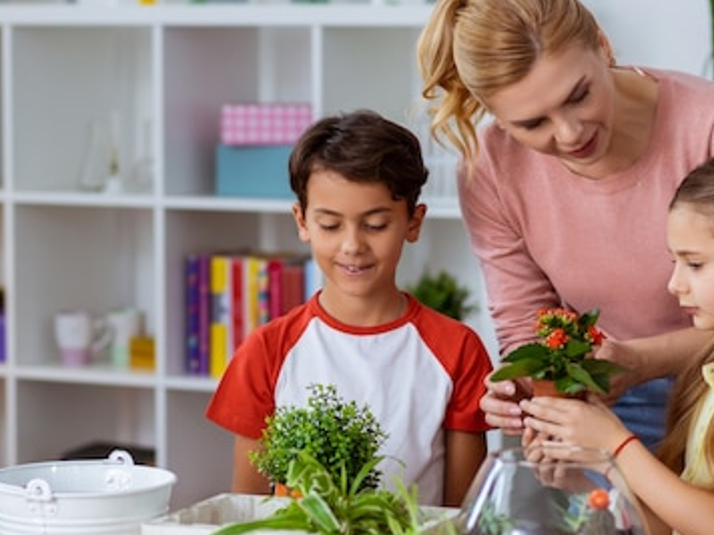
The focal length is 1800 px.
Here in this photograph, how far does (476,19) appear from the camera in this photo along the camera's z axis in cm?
218

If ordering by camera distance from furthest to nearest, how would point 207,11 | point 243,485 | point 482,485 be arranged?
point 207,11 → point 243,485 → point 482,485

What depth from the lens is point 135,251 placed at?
438cm

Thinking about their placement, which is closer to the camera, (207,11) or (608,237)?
(608,237)

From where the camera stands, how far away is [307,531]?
1.59 m

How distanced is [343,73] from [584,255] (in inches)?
60.2

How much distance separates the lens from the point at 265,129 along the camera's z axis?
3924mm

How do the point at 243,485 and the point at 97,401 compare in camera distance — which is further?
the point at 97,401

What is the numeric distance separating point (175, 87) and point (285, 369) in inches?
66.6

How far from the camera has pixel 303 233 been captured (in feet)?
7.77

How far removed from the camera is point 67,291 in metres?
4.26

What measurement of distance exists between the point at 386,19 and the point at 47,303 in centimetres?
110

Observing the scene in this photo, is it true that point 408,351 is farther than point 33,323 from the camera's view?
No

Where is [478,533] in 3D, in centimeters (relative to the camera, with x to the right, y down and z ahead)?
(10, 22, 148)

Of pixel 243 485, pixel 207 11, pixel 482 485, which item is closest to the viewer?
pixel 482 485

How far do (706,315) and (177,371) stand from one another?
2.16 metres

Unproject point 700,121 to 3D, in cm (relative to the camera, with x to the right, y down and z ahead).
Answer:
(45, -19, 236)

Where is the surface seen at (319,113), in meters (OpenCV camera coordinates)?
(-0.08, -0.32, 3.78)

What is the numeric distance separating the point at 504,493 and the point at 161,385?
2.56 meters

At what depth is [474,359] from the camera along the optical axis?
2.37 m

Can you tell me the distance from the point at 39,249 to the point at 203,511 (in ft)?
8.34

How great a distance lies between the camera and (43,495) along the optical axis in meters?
1.67

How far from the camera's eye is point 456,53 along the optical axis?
2.21 meters
